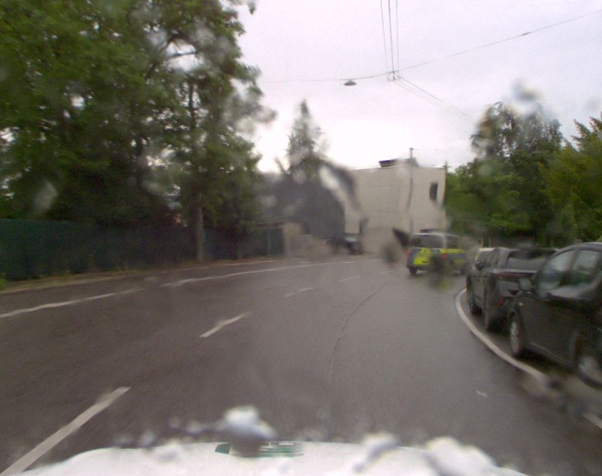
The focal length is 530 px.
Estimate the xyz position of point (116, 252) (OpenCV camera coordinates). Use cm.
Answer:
(-718, 53, 1985)

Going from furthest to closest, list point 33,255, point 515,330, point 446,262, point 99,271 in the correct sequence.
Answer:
point 446,262 > point 99,271 > point 33,255 > point 515,330

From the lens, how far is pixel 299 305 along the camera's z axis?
1239cm

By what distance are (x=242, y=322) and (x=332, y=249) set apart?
33610mm

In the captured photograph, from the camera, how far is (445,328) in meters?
9.83

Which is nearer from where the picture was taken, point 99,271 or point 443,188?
point 99,271

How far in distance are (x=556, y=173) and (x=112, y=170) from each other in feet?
63.4

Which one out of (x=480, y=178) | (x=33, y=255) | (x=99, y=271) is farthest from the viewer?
(x=480, y=178)

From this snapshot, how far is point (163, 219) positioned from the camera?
89.5 feet

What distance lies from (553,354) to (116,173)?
1692 centimetres

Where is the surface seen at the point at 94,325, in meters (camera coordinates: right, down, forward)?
(-3.55, 1.47, 8.78)

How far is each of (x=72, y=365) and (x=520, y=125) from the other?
5913 cm

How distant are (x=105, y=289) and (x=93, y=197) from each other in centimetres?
597

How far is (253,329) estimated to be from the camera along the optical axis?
9009mm

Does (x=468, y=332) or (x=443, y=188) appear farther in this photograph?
(x=443, y=188)

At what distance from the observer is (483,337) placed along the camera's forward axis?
9074mm

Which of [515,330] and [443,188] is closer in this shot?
[515,330]

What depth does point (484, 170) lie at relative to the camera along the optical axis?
5733cm

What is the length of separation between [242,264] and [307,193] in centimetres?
1594

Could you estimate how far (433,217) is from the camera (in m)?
50.5

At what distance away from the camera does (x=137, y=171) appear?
2036 centimetres

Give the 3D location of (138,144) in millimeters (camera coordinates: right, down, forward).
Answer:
(-7223, -4062, 22821)

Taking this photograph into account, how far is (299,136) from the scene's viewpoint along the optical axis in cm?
6316
